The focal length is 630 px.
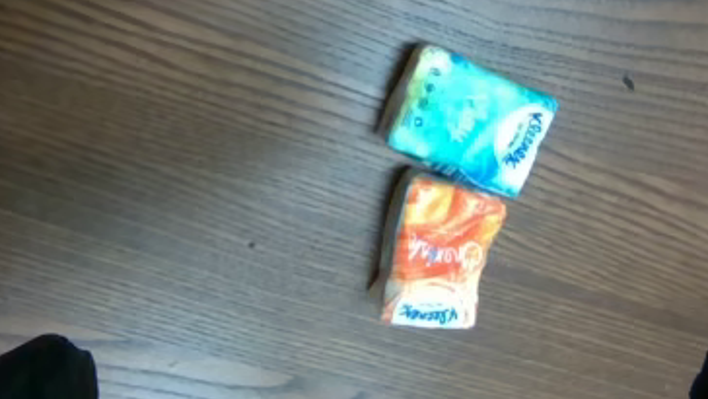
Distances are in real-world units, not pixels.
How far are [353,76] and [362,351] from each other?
0.149 metres

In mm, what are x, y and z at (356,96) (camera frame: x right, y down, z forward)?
(2, -52, 315)

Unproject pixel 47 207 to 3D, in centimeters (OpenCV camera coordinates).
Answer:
(-14.6, 0.3, 31.1)

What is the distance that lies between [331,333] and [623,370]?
0.591 ft

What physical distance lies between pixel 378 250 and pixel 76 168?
15.4cm

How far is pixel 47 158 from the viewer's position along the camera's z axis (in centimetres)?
30.5

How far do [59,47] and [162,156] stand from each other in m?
0.067

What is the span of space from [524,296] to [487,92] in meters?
0.129

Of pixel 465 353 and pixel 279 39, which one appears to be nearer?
pixel 279 39

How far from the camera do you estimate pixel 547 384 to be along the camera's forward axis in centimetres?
37.5

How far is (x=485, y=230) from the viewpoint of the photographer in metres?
0.315

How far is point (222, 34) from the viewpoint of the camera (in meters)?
0.299

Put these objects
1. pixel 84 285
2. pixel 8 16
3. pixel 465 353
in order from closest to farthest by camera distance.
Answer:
pixel 8 16 < pixel 84 285 < pixel 465 353

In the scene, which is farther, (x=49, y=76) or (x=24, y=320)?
(x=24, y=320)

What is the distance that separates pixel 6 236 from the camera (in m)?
0.312

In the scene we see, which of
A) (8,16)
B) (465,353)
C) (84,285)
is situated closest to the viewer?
(8,16)

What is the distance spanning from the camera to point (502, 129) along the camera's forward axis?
0.983ft

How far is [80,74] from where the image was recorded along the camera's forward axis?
0.972 ft

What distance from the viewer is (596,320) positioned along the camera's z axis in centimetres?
36.8

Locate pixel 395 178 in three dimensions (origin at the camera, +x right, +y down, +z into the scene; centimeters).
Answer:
(2.2, -1.1, 32.9)

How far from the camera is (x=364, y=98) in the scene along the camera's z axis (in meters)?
0.316

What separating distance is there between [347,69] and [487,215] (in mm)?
101

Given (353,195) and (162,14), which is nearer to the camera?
(162,14)
